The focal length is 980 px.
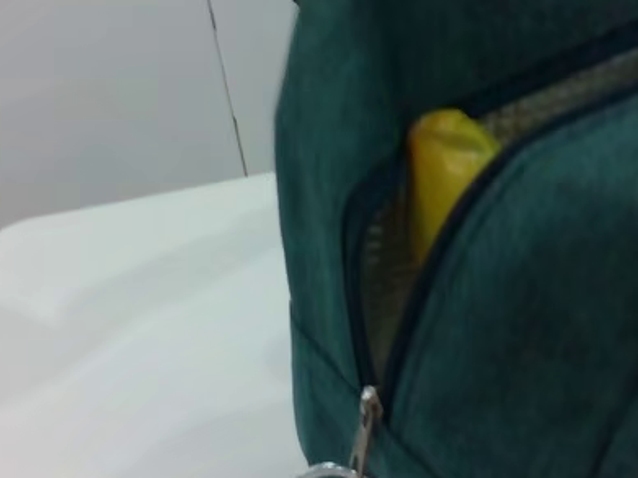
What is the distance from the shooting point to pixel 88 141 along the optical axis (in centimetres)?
146.1

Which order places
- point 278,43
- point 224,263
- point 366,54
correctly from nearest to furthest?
point 366,54, point 224,263, point 278,43

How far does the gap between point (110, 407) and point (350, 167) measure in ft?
0.925

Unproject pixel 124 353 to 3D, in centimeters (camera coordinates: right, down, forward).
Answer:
(-9.4, 5.6, 48.7)

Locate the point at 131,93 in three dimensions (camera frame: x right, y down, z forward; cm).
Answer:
(-26.5, -20.6, 143.3)

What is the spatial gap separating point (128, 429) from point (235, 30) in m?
1.039

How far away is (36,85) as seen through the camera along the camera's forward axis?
142.4 centimetres

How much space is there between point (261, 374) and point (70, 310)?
13.6cm

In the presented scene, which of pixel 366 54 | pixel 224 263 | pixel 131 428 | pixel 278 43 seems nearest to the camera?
pixel 366 54

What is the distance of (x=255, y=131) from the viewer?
1462 mm

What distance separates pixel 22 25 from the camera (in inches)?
54.74

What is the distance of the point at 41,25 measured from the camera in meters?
1.391

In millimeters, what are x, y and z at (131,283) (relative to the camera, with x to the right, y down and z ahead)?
(-104, 25, 557)

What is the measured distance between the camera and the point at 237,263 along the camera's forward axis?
0.565 m

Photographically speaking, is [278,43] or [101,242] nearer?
[101,242]

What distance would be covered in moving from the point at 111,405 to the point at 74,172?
1082 millimetres

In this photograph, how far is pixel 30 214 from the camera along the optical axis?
150.9 centimetres

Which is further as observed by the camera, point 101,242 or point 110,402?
point 101,242

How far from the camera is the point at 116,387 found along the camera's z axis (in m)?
0.459

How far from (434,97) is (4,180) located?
4.508 feet

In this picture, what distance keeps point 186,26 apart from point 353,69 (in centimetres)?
124.3

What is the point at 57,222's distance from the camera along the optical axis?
655 millimetres

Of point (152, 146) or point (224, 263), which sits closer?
point (224, 263)
